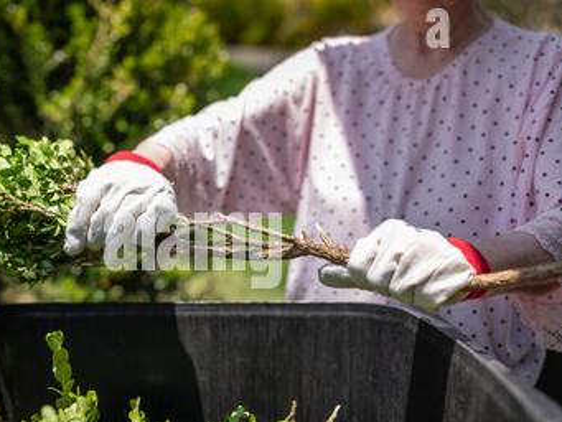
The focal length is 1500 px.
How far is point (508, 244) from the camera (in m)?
1.629
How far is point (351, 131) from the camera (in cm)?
199.8
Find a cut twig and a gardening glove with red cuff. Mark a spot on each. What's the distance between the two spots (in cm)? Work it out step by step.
Cut twig: at (341, 254), depth ≈ 160.6 cm
Gardening glove with red cuff: at (409, 266), depth ≈ 154.7 cm
Offset across the image ≈ 6.5 cm
Depth offset = 160.6 - 154.7 = 5.9 cm
Distance = sqrt(offset across the image^2 + depth offset^2) = sqrt(6.5^2 + 5.9^2) = 8.8 cm
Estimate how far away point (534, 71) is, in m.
1.862
